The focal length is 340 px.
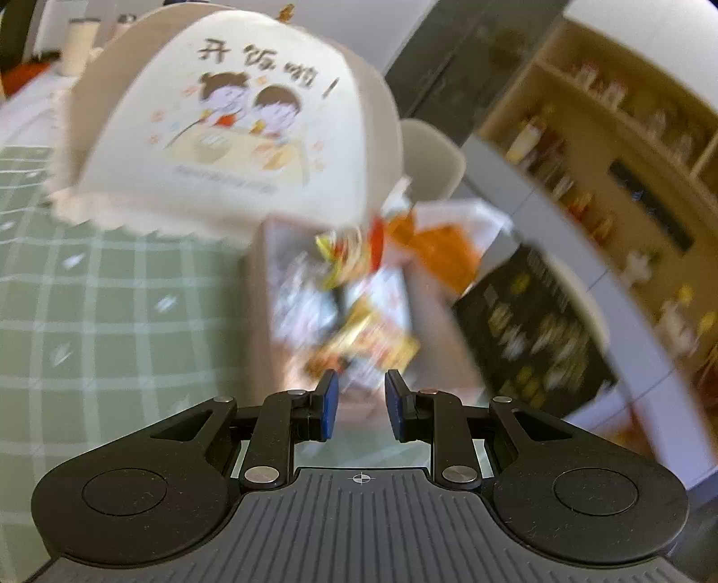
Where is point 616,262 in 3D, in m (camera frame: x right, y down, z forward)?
(0.999, -0.138, 1.021)

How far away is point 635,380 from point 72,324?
1.311 meters

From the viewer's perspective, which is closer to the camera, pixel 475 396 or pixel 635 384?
pixel 475 396

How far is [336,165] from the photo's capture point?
1.261ft

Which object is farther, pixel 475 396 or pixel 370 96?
pixel 370 96

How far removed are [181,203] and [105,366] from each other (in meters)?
0.196

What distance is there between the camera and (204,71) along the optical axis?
27.9 centimetres

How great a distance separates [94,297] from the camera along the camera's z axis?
223mm

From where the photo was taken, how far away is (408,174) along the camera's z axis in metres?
1.070

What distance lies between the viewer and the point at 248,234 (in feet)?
1.192

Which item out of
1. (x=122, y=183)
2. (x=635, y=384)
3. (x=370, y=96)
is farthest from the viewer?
(x=635, y=384)

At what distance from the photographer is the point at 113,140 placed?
0.843 ft

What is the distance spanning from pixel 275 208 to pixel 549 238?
1.058 m

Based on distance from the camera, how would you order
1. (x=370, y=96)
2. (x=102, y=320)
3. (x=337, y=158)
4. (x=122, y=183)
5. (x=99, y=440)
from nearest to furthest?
(x=99, y=440) → (x=102, y=320) → (x=122, y=183) → (x=337, y=158) → (x=370, y=96)

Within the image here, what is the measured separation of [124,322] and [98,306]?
0.030m

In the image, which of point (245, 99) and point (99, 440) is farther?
point (245, 99)

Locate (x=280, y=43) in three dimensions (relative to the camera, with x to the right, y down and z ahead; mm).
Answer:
(-98, -314, 320)

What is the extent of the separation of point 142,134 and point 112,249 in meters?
0.127

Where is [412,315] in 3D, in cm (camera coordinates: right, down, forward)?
(6.3, 2.2, 39.9)

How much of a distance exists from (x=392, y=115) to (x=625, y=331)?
96.8 centimetres

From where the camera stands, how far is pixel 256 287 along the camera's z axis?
28.6cm

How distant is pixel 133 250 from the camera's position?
0.277 metres

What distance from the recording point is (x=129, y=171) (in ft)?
0.916
